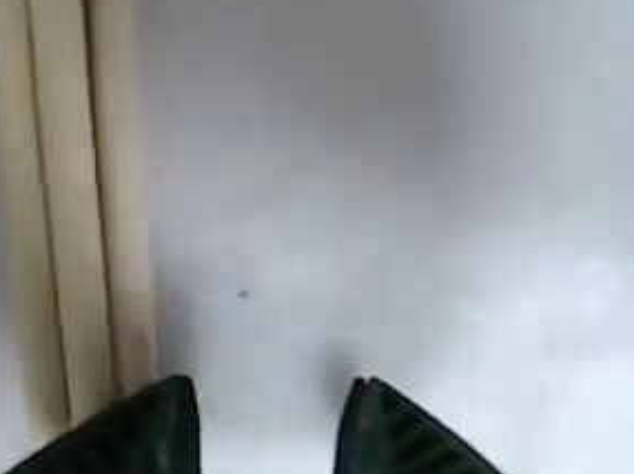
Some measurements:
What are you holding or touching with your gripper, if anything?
Nothing between the fingers

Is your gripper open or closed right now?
It is open, with a clear gap between the two fingers.

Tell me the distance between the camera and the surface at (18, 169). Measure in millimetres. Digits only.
125

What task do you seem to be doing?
The task isn't clear from this view, which shows only a pale surface and some light tan strips at one side.

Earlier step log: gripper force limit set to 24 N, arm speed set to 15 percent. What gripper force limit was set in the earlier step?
24 N

